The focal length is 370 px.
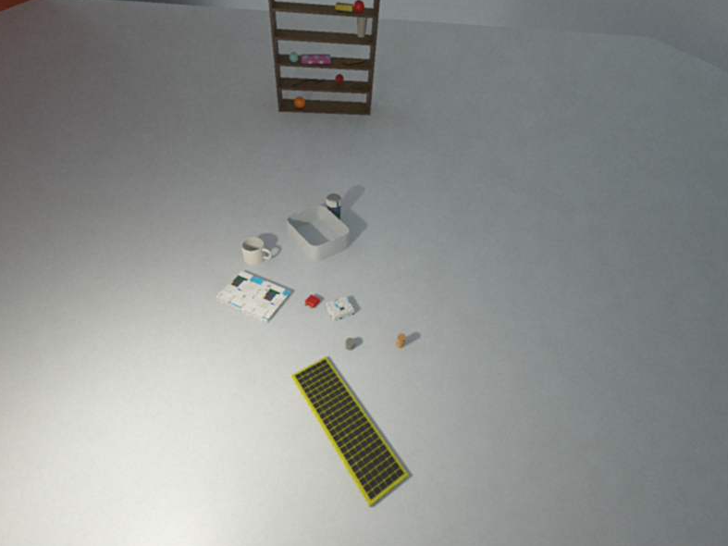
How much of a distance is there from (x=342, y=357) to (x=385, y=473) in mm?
381

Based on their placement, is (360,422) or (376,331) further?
(376,331)

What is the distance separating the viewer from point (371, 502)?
94.5cm

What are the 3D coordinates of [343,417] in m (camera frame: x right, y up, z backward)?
(-0.060, -0.426, -1.091)

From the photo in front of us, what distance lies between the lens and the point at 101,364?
116.9 centimetres

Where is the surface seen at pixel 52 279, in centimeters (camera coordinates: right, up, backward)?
(-116.9, -2.6, -138.9)

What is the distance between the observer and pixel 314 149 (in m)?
2.227

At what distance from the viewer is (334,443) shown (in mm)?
1038

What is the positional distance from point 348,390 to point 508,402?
0.512 meters

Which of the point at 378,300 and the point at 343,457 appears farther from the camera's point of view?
the point at 378,300

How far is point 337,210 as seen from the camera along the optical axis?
1704 mm

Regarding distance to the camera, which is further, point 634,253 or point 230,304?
point 634,253

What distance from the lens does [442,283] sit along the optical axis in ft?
4.997

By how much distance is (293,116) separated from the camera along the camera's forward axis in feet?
8.298

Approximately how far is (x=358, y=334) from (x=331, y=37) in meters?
1.982

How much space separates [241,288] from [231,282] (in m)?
0.051

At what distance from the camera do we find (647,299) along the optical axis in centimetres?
154.6
